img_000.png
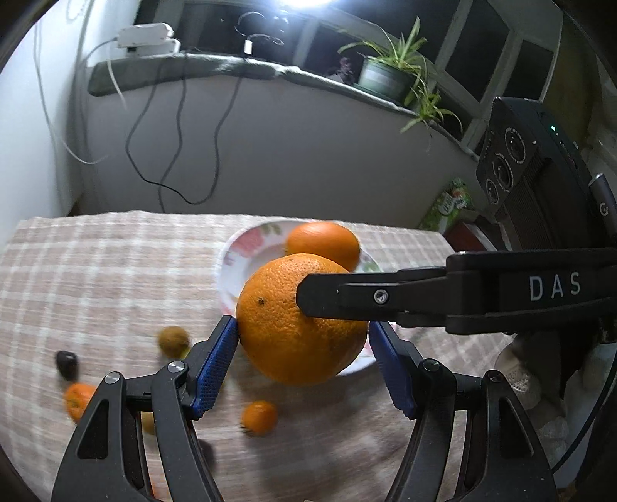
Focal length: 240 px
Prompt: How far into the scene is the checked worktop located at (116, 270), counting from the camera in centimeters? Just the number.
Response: 18.7

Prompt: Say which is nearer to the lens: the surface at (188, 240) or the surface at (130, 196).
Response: surface at (188, 240)

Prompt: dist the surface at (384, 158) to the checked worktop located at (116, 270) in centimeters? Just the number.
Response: 68.2

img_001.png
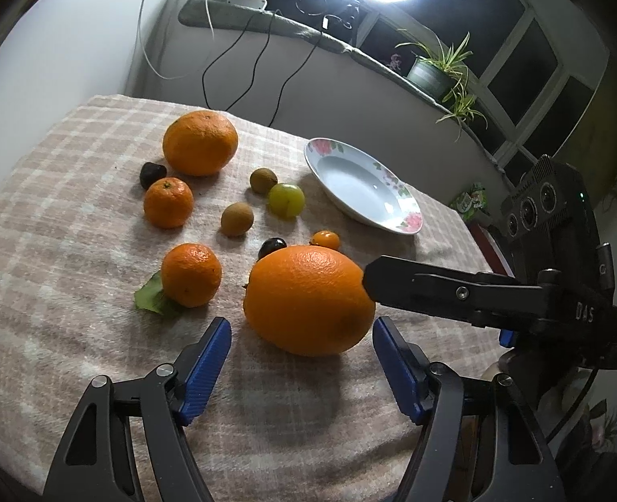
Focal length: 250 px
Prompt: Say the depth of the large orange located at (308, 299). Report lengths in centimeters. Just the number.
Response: 11.5

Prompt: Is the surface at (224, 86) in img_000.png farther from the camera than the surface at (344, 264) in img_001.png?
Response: Yes.

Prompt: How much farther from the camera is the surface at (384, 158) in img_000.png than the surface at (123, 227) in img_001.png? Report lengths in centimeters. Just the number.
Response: 48.1

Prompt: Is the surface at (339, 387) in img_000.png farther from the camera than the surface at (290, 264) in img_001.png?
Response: Yes.

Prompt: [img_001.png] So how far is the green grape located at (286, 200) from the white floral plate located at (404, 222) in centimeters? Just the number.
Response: 16.4

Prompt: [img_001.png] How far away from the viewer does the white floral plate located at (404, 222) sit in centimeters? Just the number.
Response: 29.7

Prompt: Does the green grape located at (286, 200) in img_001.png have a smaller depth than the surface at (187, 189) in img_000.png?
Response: Yes.

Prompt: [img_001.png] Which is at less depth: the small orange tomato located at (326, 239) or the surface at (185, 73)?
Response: small orange tomato located at (326, 239)

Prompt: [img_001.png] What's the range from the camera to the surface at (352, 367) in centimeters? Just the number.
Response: 15.9

